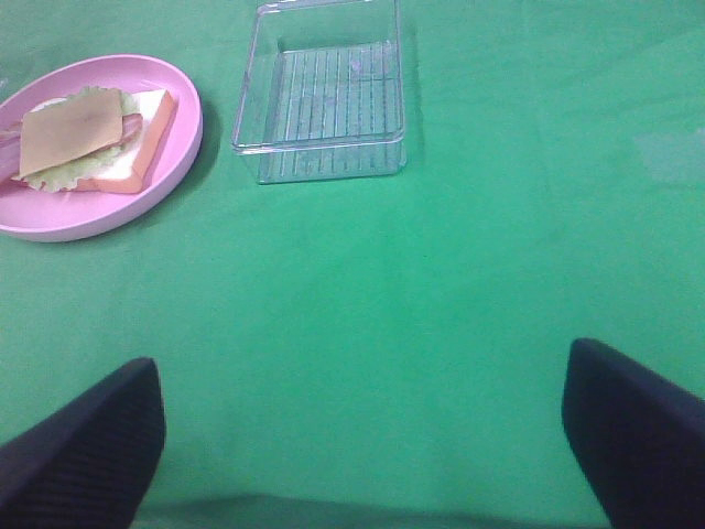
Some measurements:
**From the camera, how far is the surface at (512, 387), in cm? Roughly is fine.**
approx. 33cm

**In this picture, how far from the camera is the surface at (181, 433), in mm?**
approx. 338mm

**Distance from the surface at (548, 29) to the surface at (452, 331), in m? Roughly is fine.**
approx. 0.32m

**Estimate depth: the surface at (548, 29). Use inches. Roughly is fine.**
approx. 20in

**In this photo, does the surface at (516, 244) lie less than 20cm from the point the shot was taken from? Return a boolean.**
false

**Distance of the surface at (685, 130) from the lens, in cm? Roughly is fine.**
approx. 42cm

